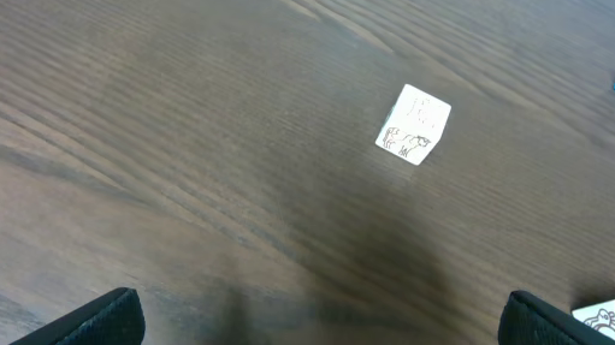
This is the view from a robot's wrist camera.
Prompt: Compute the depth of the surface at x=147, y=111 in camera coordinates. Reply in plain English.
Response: The distance between the lens and the surface at x=147, y=111 is 221 mm.

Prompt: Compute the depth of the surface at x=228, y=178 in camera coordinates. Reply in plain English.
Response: The distance between the lens and the surface at x=228, y=178 is 210 mm.

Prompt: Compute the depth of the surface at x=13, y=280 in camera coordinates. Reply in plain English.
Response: The distance between the lens and the surface at x=13, y=280 is 166 mm.

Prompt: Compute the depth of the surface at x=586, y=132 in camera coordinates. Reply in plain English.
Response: The distance between the lens and the surface at x=586, y=132 is 286 mm.

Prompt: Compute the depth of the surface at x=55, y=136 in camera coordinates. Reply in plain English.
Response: The distance between the lens and the surface at x=55, y=136 is 203 mm.

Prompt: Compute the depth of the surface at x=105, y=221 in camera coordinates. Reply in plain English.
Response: The distance between the lens and the surface at x=105, y=221 is 186 mm.

